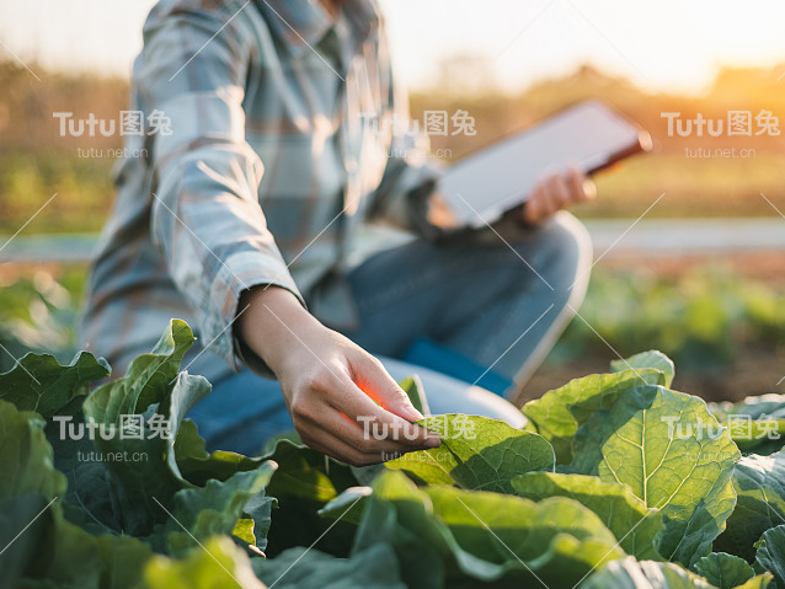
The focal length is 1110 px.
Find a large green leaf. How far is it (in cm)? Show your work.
Position in the image: (140, 433)
Endpoints: (123, 529), (172, 320)
Span in the image = sqrt((172 - 123)**2 + (529 - 320)**2) = 215 px
Actual span ~ 15.4 cm
Distance = focal length * actual span / span in the image = 1110 * 15.4 / 215 = 79.5 cm
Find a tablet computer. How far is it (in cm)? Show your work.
Position in the image: (538, 160)
Endpoints: (444, 199), (629, 121)
Span in the image = sqrt((629 - 444)**2 + (199 - 121)**2) = 201 px
Actual span ~ 24.9 cm
Distance = focal length * actual span / span in the image = 1110 * 24.9 / 201 = 137.5 cm
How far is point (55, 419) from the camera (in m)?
0.84
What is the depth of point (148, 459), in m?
0.79
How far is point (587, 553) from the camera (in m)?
0.71
